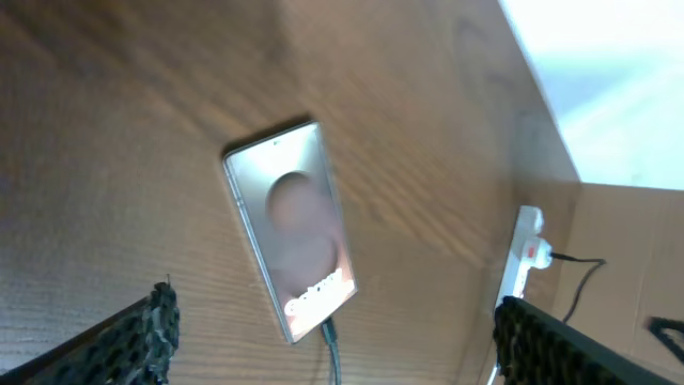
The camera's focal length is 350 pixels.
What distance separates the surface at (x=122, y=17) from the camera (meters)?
Around 0.173 m
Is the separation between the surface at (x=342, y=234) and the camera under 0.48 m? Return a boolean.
True
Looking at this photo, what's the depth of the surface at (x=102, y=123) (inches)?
Around 6.8 in
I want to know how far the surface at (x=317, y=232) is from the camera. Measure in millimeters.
Around 274 mm
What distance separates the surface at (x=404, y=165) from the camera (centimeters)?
Around 36.2 cm
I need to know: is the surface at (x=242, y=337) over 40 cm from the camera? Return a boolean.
False
